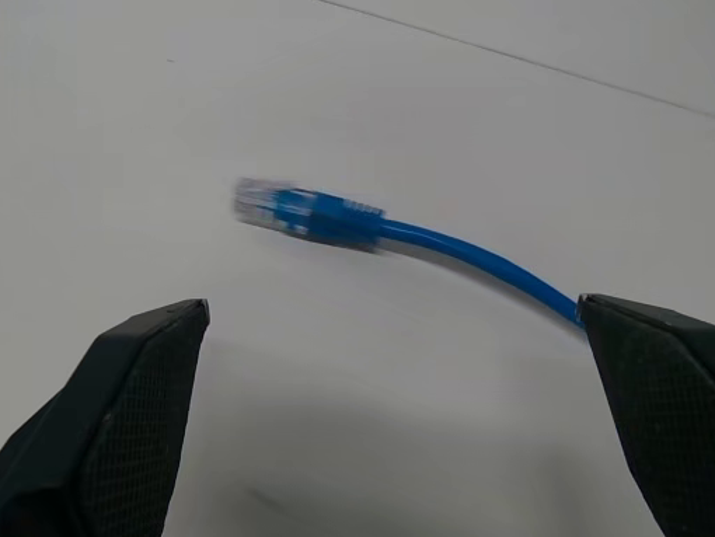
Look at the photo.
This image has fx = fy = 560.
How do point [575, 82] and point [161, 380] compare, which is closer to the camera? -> Point [161, 380] is closer.
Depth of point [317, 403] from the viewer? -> Point [317, 403] sits about 12.2 cm away.
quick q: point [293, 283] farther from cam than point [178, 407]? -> Yep
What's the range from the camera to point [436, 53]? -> Maybe 23.0 cm.
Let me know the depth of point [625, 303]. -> Depth: 9.6 cm.
